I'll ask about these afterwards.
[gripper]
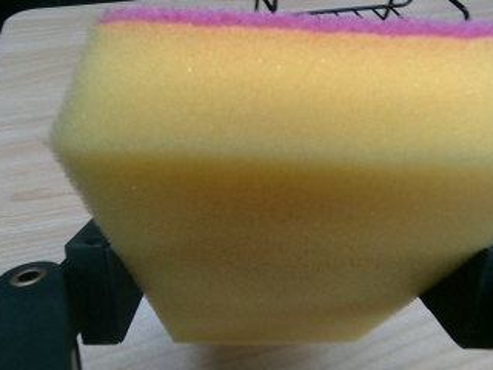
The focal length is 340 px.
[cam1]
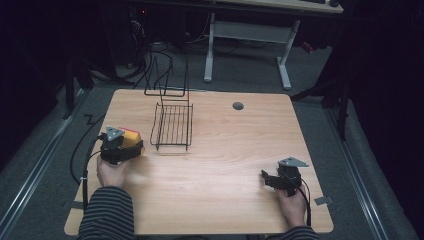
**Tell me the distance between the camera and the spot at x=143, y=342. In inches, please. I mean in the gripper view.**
5.9

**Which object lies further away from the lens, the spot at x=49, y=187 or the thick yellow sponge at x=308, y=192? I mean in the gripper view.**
spot at x=49, y=187

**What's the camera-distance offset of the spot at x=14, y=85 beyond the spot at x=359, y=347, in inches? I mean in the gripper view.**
4.0

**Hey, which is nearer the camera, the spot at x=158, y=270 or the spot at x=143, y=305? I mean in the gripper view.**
spot at x=158, y=270

